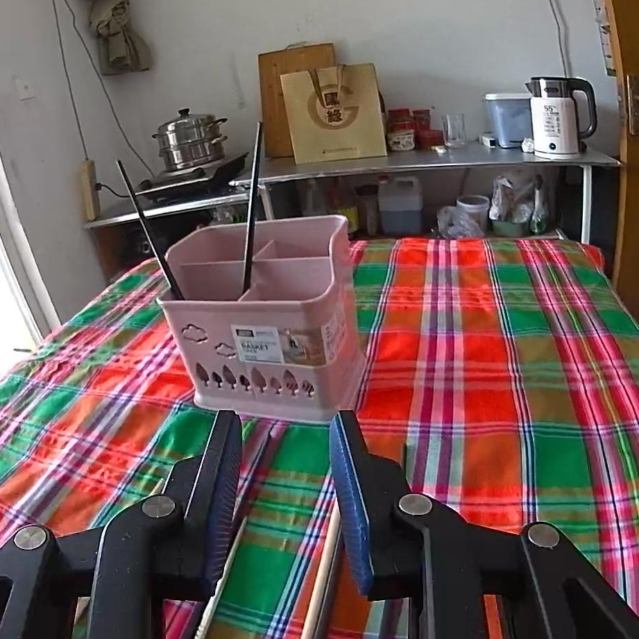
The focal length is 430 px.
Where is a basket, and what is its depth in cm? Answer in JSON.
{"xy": [271, 350], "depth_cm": 32.1}
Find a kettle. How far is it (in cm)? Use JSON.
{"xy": [556, 134], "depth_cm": 92.3}
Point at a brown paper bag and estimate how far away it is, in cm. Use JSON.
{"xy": [333, 106], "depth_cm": 126.0}
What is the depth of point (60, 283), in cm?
143.8
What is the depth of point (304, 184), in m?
1.514
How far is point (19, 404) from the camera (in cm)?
43.9
